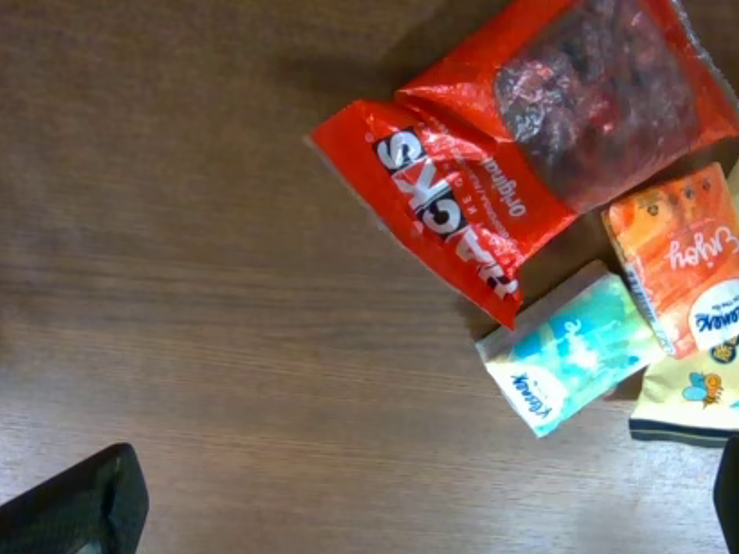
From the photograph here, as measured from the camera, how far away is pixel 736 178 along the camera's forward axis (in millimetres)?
252

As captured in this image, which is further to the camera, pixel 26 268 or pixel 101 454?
pixel 26 268

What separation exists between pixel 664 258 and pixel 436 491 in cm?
17.3

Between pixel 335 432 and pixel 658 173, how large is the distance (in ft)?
0.676

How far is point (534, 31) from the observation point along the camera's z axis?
220mm

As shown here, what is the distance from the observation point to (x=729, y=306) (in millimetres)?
235

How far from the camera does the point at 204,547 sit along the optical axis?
0.327 metres

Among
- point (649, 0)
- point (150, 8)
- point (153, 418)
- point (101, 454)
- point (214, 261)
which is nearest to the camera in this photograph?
point (101, 454)

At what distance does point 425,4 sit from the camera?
0.244 metres

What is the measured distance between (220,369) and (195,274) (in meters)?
0.049

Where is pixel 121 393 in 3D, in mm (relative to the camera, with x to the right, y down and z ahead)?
(-119, 56, 298)

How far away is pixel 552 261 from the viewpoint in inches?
10.98

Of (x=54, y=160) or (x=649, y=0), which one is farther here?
(x=54, y=160)

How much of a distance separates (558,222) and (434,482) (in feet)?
0.544

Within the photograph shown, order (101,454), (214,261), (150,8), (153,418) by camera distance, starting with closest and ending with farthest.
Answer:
(101,454), (150,8), (214,261), (153,418)

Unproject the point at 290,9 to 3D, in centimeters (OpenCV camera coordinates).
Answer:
(-3.2, -11.1, 24.5)

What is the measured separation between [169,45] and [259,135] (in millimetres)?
50

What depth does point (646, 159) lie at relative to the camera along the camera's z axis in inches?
8.91

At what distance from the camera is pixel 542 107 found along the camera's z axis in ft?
0.744

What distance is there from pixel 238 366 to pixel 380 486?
0.101 metres

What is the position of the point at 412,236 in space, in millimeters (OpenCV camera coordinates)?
(18, -17, 242)

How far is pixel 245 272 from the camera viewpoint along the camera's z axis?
0.918 feet

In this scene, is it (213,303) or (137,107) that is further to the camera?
(213,303)
